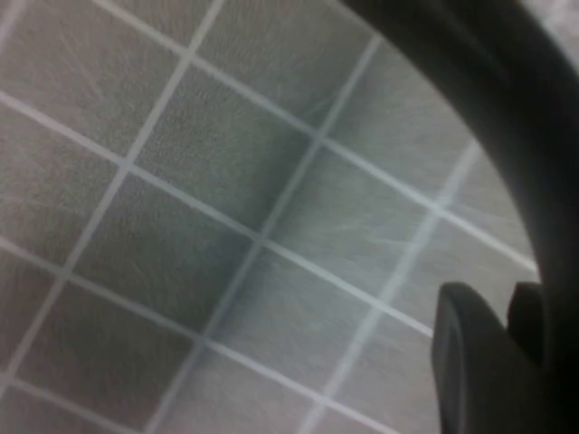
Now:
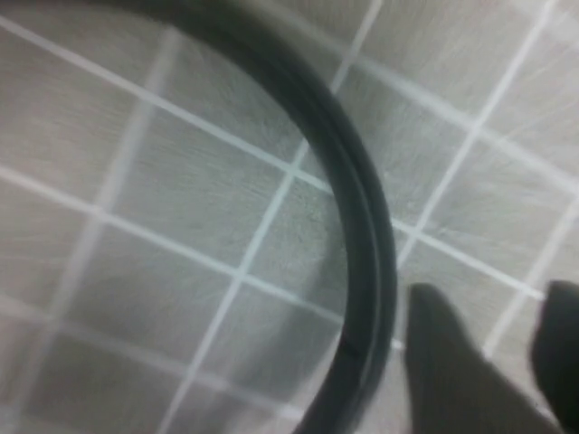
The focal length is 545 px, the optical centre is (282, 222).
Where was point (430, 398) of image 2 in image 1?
on the gripper
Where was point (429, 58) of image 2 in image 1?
out of view
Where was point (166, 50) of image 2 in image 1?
out of view
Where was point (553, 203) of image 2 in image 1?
out of view
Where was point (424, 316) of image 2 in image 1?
on the gripper
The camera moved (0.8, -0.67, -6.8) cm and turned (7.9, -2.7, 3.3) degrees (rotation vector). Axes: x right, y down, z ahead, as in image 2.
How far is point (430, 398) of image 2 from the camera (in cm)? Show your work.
In image 1: it moves with the camera, so can't triangulate
Depth ~ 6.1 cm
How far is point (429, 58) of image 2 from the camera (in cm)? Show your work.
In image 1: out of view, so can't triangulate
Depth ~ 21.8 cm
